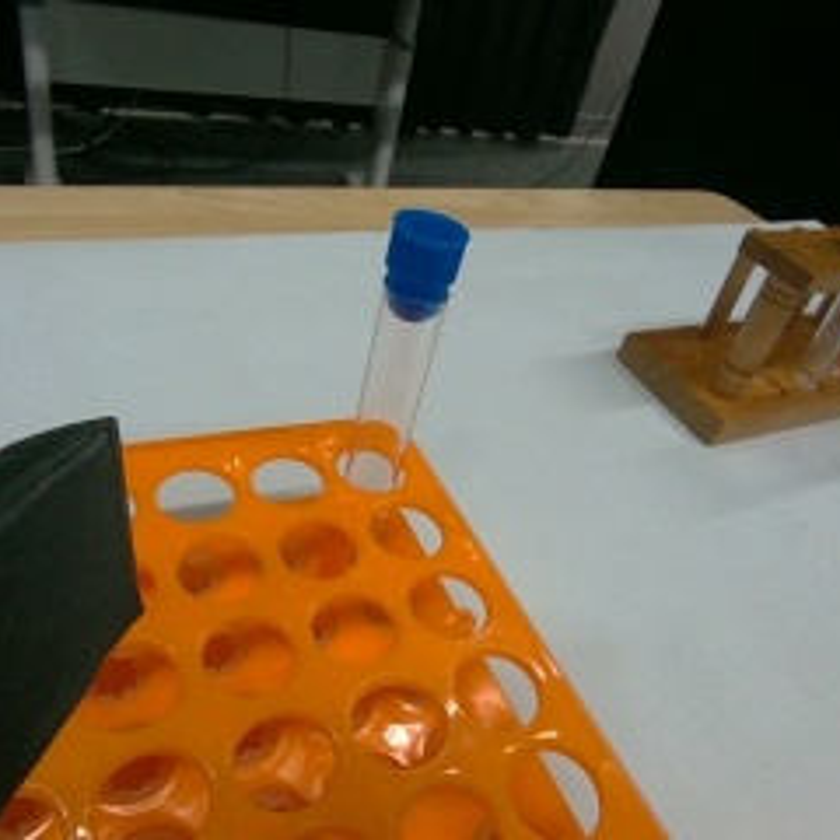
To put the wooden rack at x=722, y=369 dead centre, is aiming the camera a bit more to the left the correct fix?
No

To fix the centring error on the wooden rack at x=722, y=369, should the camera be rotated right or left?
Right

